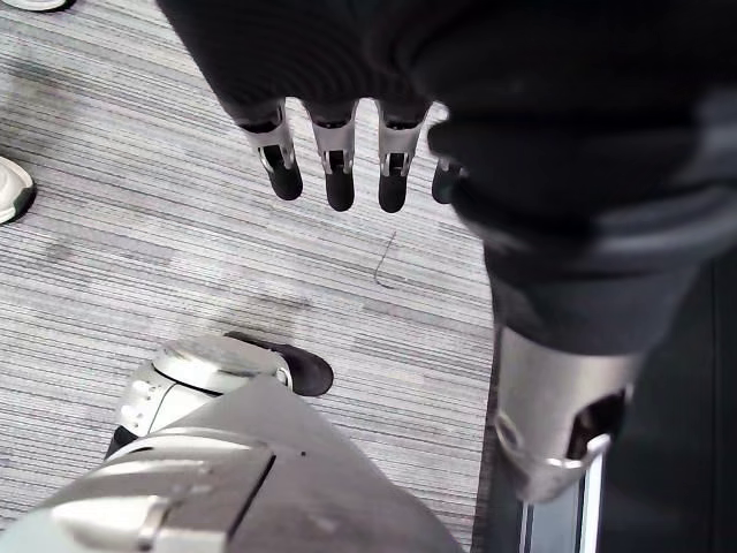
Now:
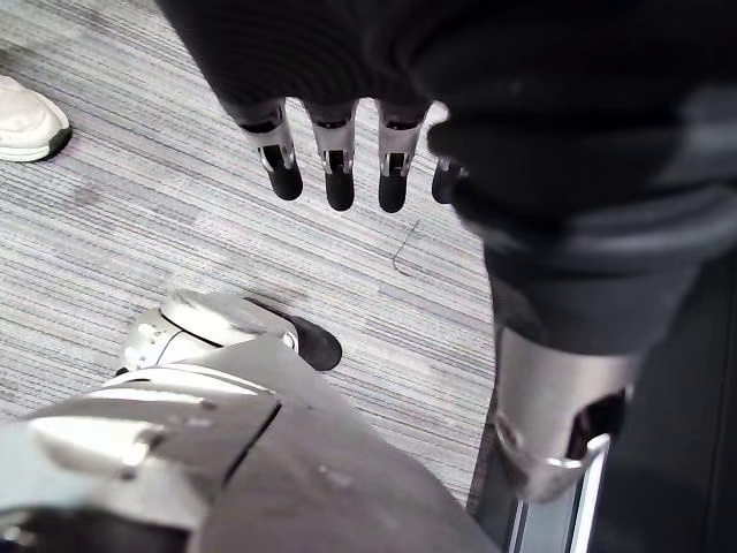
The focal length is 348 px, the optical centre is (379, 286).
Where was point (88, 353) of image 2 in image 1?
[78, 408]
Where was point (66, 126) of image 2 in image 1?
[29, 184]
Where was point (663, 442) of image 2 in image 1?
[661, 424]
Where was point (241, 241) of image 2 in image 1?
[219, 276]
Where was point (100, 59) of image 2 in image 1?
[57, 113]
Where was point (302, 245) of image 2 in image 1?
[281, 272]
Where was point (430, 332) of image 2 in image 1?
[419, 341]
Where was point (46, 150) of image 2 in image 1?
[12, 211]
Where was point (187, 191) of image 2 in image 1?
[159, 234]
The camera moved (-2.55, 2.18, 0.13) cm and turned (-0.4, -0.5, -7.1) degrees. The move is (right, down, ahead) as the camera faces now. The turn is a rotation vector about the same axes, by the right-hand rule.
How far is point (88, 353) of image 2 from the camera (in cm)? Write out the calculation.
Match in image 1: (78, 408)
Lens distortion: small
With the camera's turn undone = (78, 408) rotated by (0.4, 0.5, 7.1) degrees = (71, 367)
Parallax in x = 71 − 88 = -17 px
Pixels from centre = 71 − 379 = -308 px
Depth = (focal length × move right − pixels from centre × move ahead) ÷ parallax = (348 × (-2.55) − (-308) × 0.13) ÷ (-17) = (-887.4 − (-40.04)) ÷ (-17) = -847.36 ÷ (-17) = 49.8 cm
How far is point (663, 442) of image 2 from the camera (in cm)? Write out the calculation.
Match in image 1: (661, 424)
Lens distortion: small
With the camera's turn undone = (661, 424) rotated by (0.4, 0.5, 7.1) degrees = (646, 456)
Parallax in x = 646 − 663 = -17 px
Pixels from centre = 646 − 379 = 267 px
Depth = (focal length × move right − pixels from centre × move ahead) ÷ parallax = (348 × (-2.55) − 267 × 0.13) ÷ (-17) = (-887.4 − 34.71) ÷ (-17) = -922.11 ÷ (-17) = 54.2 cm
